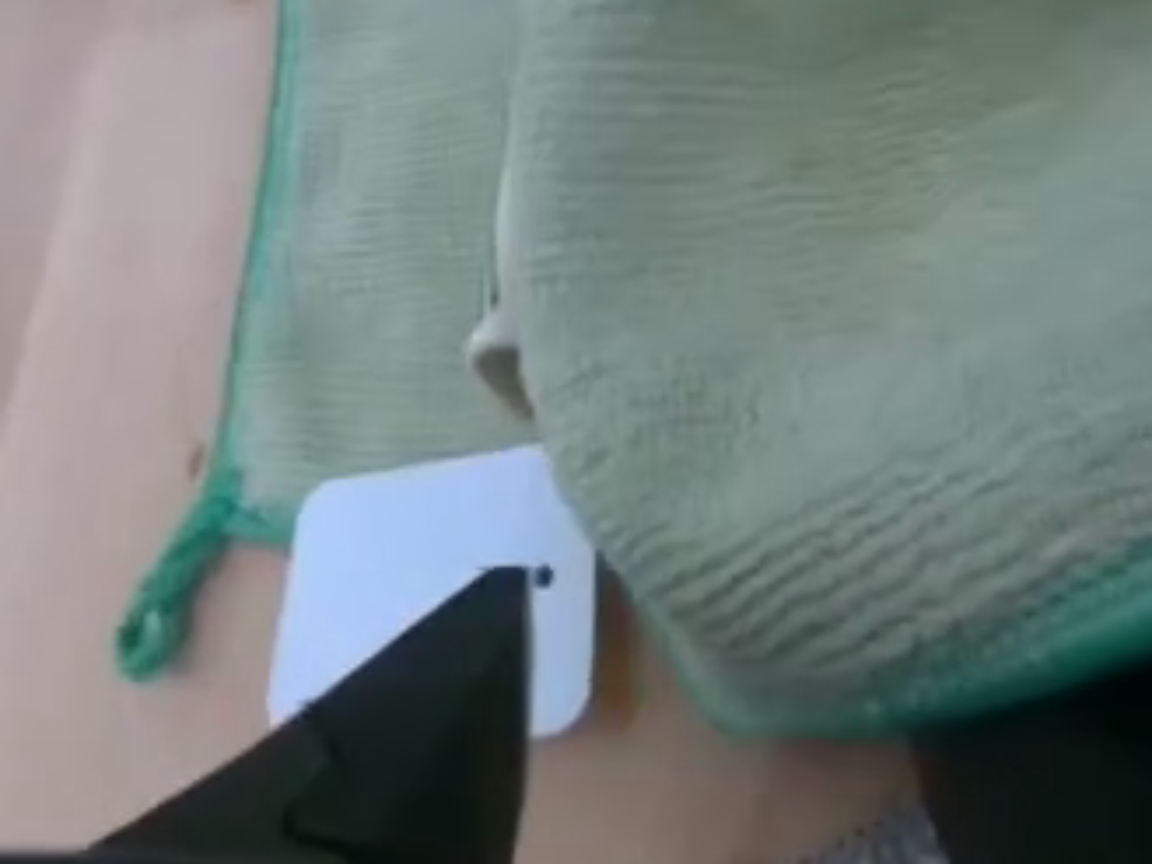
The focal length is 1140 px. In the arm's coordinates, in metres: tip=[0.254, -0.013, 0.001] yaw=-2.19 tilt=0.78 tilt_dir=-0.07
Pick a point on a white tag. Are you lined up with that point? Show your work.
White tag: at (407, 526)
Spot straight below the gripper: (719, 622)
Offset right in the picture ≈ -0.049 m
Offset up in the picture ≈ 0.018 m
Picture right, in the arm's axes = (cos(yaw), sin(yaw)) = (cos(-2.19), sin(-2.19)) = (-0.580, -0.814)
Picture up, in the arm's axes = (-sin(yaw), cos(yaw)) = (0.814, -0.580)
Move = offset right × picture right + offset up × picture up = -0.049 × (-0.580, -0.814) + 0.018 × (0.814, -0.580) = (0.043, 0.029) m
Goal = tip + move = (0.254, -0.013) + (0.043, 0.029) = (0.297, 0.016) m
Length of the move = √(0.043² + 0.029²) = 0.052 m
Lined up (within 0.02 m)? 0.052 ≥ 0.02, so no
